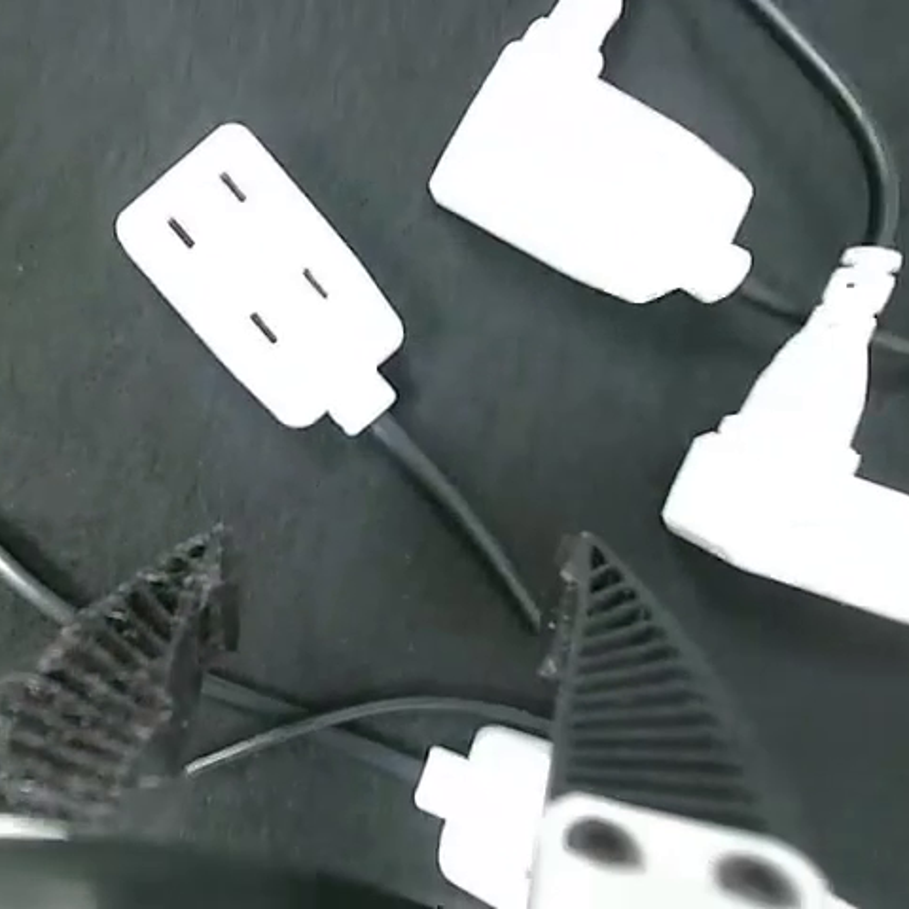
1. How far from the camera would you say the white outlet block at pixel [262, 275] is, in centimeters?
That's 14.8 centimeters.
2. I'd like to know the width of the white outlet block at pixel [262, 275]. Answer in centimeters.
My estimate is 3.1 centimeters.
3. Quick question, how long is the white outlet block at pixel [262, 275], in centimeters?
5.6 centimeters end to end.
